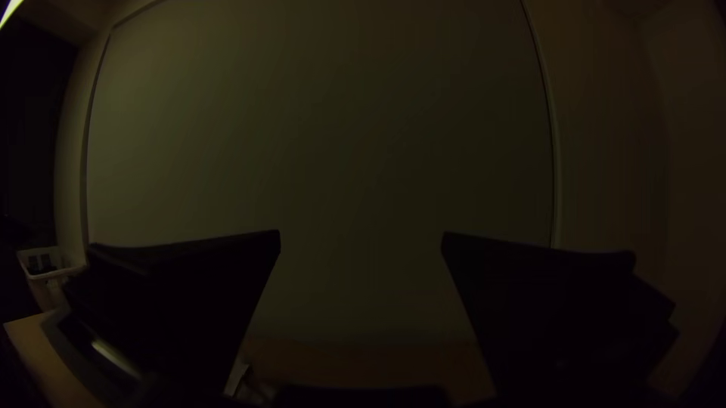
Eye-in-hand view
the point at (405,188) z-depth = 25 inches
the point at (496,165) depth = 25 inches
the point at (268,188) z-depth = 25 inches
further back: the point at (288,381) or the point at (370,70) = the point at (370,70)
true distance the point at (288,381) to the point at (496,165) = 28 inches
camera-to-point at (401,167) distance = 25 inches
point-to-point distance the point at (370,70)–the point at (268,188) = 16 inches
viewer distance to the point at (307,263) = 24 inches
